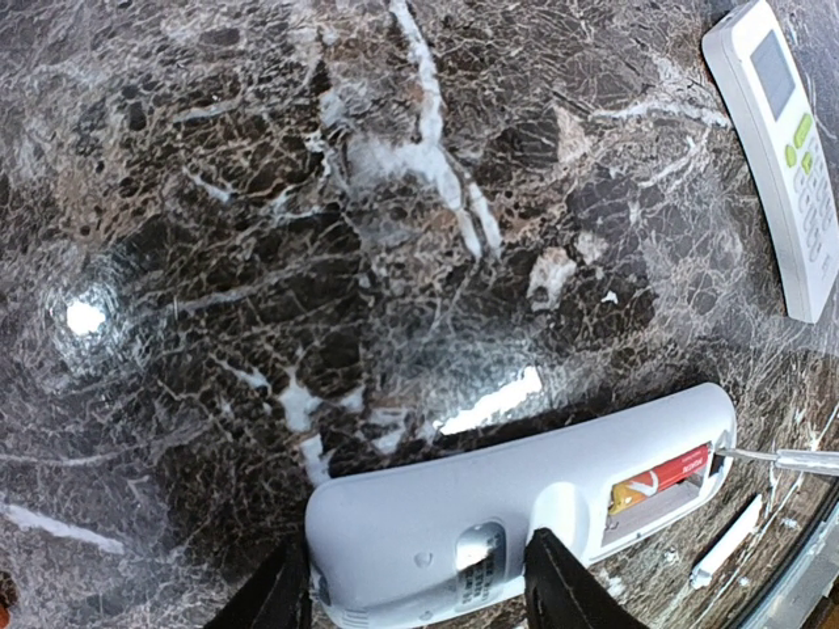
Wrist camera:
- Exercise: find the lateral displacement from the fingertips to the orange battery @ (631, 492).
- Right by 57 millimetres
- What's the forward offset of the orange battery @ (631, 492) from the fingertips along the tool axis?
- 14 millimetres
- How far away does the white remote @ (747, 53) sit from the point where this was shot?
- 105 millimetres
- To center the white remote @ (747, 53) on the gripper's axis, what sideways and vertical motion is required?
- Right by 114 millimetres and up by 127 millimetres
